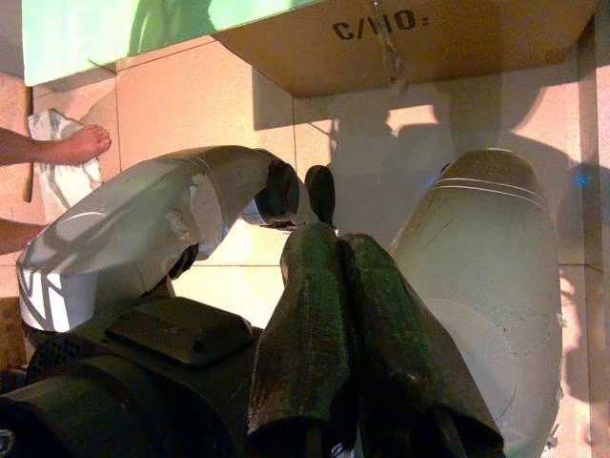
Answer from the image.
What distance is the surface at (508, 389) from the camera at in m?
That's 0.120 m.
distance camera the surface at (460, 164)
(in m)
About 0.250 m.
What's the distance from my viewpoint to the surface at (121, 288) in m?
0.239 m from the camera.
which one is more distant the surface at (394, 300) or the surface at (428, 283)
It's the surface at (428, 283).
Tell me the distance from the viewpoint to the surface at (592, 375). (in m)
Estimated at 0.582 m.
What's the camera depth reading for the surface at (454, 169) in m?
Around 0.242 m.
